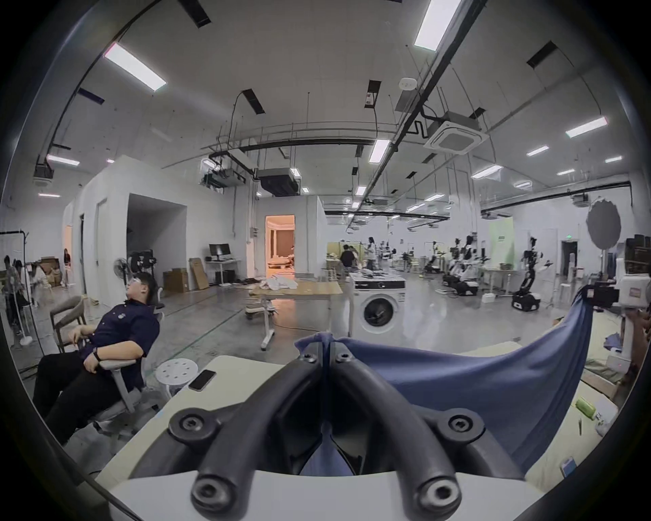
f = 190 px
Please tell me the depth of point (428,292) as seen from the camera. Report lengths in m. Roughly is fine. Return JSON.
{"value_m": 4.68}
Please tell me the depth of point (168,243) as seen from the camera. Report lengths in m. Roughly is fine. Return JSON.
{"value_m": 4.29}
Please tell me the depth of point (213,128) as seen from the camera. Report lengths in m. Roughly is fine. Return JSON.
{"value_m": 4.74}
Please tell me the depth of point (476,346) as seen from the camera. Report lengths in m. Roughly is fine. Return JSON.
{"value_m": 1.77}
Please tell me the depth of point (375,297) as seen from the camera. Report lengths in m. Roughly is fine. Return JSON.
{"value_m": 2.03}
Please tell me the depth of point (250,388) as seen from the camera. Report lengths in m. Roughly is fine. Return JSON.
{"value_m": 0.70}
